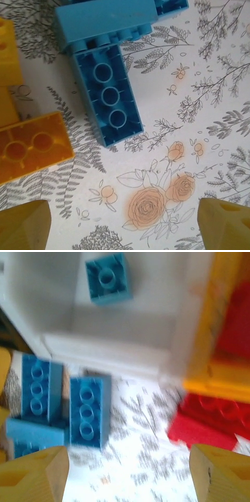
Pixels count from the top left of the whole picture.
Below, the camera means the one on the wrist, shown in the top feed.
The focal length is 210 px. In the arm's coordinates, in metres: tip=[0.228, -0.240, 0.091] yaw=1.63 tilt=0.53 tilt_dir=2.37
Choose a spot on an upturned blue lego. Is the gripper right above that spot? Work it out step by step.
Upturned blue lego: pixel (107, 100)
Going straight down, the gripper lands at: (83, 166)
Gap right in the picture: about 0.014 m
Gap up in the picture: about 0.049 m
Picture right, in the arm's axes = (cos(yaw), sin(yaw)) = (cos(1.63), sin(1.63)) = (-0.059, 0.998)
Picture up, in the arm's axes = (-sin(yaw), cos(yaw)) = (-0.998, -0.059)
Move = gap right * picture right + gap up * picture up = 0.014 * (-0.059, 0.998) + 0.049 * (-0.998, -0.059) = (-0.050, 0.011) m
Goal = tip + move = (0.228, -0.240) + (-0.050, 0.011) = (0.178, -0.229) m
Length of the move = sqrt((-0.050)^2 + 0.011^2) = 0.051 m
Lined up (within 0.02 m)? 0.051 >= 0.02, so no
